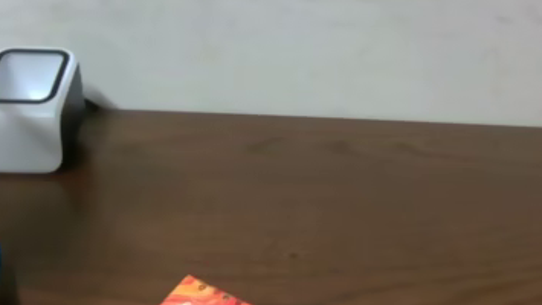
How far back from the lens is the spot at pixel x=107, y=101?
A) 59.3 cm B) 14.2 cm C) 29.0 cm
A) 59.3 cm
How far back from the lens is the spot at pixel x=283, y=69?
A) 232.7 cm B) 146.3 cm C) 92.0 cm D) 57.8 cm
D) 57.8 cm
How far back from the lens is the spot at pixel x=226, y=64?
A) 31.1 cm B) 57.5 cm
B) 57.5 cm
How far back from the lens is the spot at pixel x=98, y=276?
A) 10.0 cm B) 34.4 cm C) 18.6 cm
B) 34.4 cm
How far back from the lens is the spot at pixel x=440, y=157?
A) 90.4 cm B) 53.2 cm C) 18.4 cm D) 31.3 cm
B) 53.2 cm
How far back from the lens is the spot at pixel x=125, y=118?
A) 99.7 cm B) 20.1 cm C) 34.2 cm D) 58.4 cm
D) 58.4 cm
